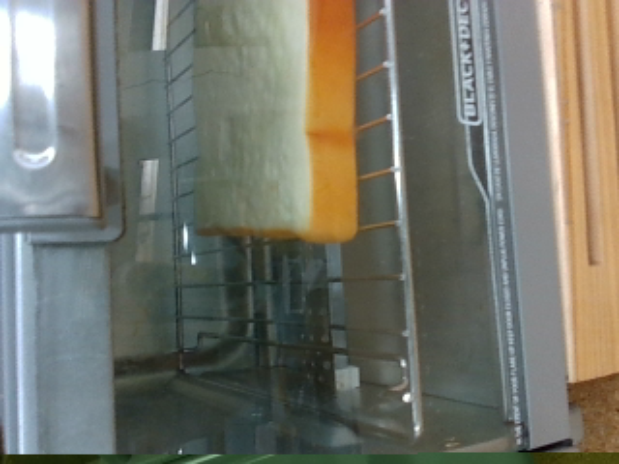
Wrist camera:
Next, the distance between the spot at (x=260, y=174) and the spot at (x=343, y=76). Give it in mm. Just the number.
49

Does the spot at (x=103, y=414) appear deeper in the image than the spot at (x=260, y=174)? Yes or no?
no

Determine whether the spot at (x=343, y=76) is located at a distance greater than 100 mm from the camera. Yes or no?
yes

